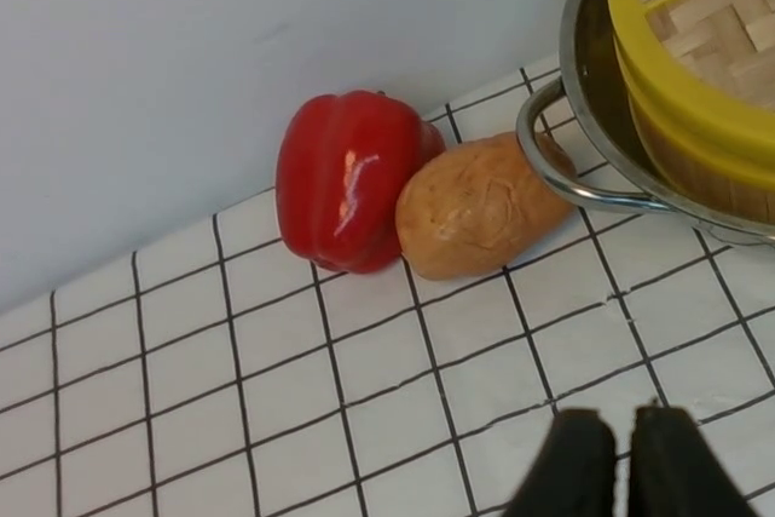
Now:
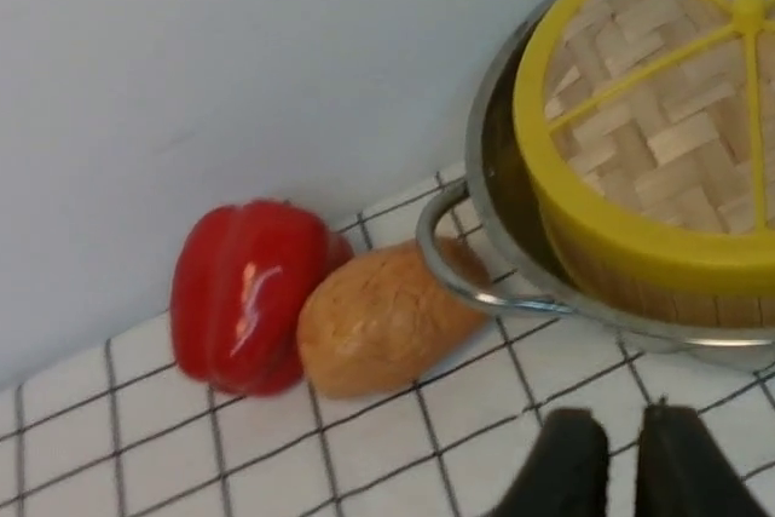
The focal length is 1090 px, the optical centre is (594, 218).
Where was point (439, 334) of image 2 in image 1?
[529, 224]
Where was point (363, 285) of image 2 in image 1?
[457, 176]
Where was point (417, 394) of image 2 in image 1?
[507, 278]
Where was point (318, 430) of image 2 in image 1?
[416, 306]
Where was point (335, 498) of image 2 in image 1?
[434, 368]
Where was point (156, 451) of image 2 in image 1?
[266, 317]
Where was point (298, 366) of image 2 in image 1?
[396, 247]
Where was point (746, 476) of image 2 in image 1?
out of view
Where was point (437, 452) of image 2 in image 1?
[527, 332]
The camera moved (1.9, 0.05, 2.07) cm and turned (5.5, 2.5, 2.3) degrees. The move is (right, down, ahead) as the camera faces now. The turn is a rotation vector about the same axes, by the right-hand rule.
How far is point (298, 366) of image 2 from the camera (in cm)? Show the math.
In image 1: (396, 247)
Lens distortion: small
Corrected for the turn = (396, 247) rotated by (-5.5, -2.5, -2.3) degrees = (348, 362)
Disparity in x = 348 - 298 = 50 px
Pixels from centre = 348 - 594 = -246 px
Depth = (focal length * move right - pixels from centre * move ahead) / disparity = (1090 * 1.9 - (-246) * 2.07) / 50 = (2071 - (-509.22)) / 50 = 2580.22 / 50 = 51.6 cm
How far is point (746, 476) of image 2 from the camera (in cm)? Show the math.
In image 1: out of view, so can't triangulate
Depth ~ 44.1 cm
